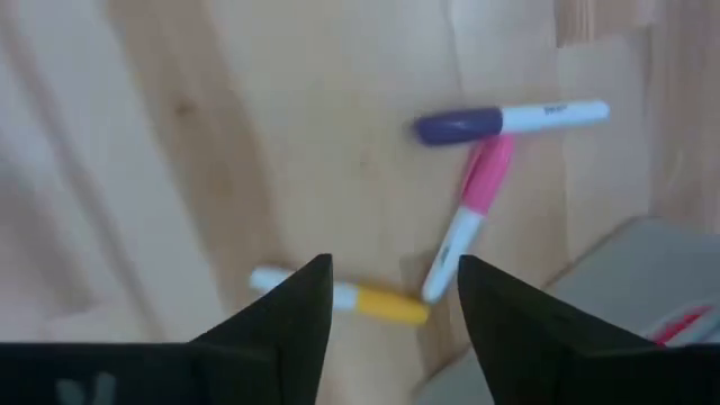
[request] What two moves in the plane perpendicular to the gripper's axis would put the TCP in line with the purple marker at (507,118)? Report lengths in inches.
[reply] right 2.1 and up 1.4
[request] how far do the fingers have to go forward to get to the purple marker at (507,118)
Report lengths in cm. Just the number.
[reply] 6.5
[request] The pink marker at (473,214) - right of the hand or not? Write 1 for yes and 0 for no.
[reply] 1
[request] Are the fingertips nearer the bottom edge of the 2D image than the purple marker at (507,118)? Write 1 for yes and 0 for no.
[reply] 1
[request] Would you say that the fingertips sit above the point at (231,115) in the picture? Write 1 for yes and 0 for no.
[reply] 0
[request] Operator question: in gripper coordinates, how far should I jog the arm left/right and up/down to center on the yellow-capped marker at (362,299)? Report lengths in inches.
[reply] left 0.4 and down 2.0
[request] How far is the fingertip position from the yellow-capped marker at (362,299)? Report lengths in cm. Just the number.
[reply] 7.6
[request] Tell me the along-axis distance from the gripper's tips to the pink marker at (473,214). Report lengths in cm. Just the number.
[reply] 6.7
